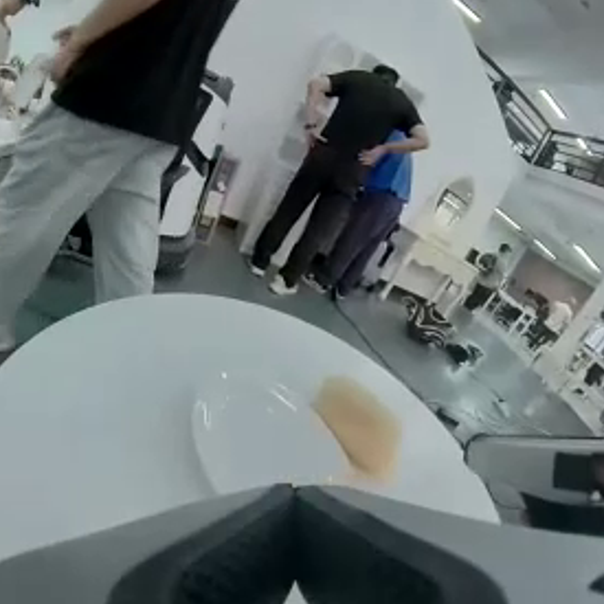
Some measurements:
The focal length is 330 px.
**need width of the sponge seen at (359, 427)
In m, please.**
Probably around 0.056 meters.

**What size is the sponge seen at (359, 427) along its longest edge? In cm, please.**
I'd say 11.0 centimeters.

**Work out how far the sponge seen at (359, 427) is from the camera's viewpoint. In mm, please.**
298 millimeters, roughly.

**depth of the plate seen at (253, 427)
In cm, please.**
Close to 29.2 centimeters.

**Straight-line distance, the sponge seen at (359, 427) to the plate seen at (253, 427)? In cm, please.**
roughly 9.8 centimeters

